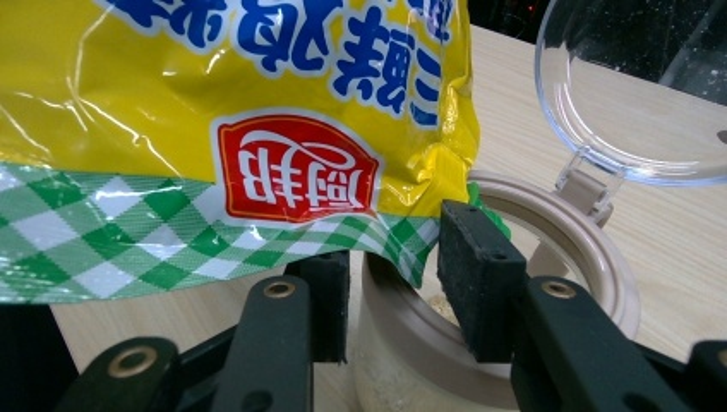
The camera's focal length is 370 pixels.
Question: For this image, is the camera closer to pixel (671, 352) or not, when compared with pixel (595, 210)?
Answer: nope

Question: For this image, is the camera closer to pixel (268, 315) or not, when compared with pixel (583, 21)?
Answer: yep

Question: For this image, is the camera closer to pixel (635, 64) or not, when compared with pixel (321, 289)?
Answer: nope

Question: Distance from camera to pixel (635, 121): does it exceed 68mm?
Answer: yep

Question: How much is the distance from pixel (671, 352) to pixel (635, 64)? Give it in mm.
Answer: Around 160mm.

